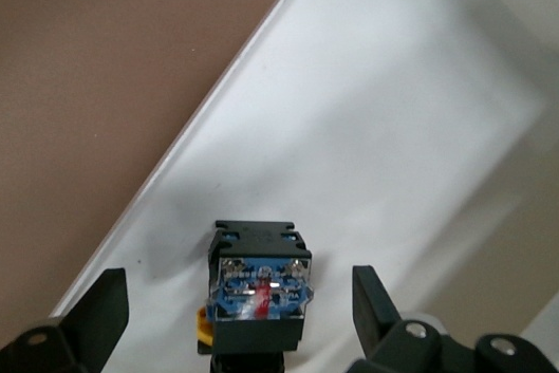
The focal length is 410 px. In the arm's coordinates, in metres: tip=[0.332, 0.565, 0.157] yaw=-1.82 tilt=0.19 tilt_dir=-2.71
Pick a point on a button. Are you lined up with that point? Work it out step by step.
Button: at (258, 279)
Spot straight below the gripper: (239, 276)
Offset right in the picture ≈ 0.006 m
Offset up in the picture ≈ 0.010 m
Picture right, in the arm's axes = (cos(yaw), sin(yaw)) = (cos(-1.82), sin(-1.82)) = (-0.247, -0.969)
Picture up, in the arm's axes = (-sin(yaw), cos(yaw)) = (0.969, -0.247)
Move = offset right · picture right + offset up · picture up = 0.006 · (-0.247, -0.969) + 0.010 · (0.969, -0.247) = (0.008, -0.008) m
New position = tip + move = (0.332, 0.565) + (0.008, -0.008) = (0.340, 0.557) m
Distance to move = √(0.008² + (-0.008)²) = 0.011 m
Lined up (within 0.02 m)? 0.011 < 0.02, so yes
